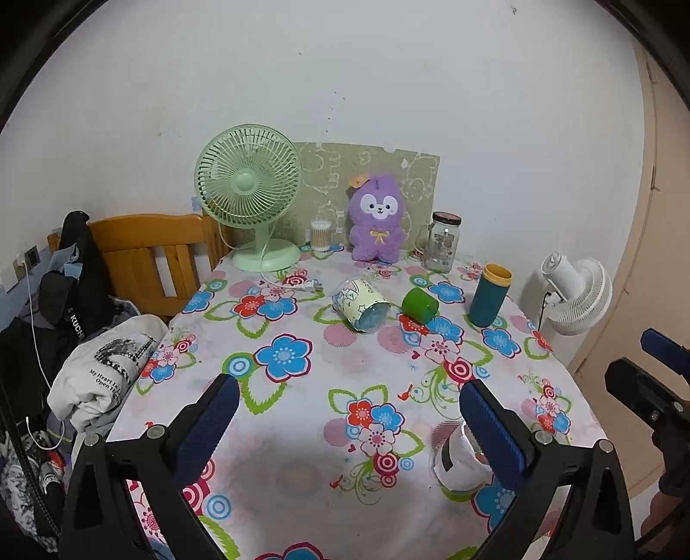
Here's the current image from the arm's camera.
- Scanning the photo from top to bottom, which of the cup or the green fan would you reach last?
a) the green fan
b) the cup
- b
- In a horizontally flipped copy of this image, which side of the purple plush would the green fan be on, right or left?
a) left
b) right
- b
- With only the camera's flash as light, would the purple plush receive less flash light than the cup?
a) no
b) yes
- b
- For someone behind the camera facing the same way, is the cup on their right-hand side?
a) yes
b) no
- a
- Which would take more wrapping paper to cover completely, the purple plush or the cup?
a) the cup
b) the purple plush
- b
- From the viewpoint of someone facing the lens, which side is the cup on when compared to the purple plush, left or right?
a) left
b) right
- a
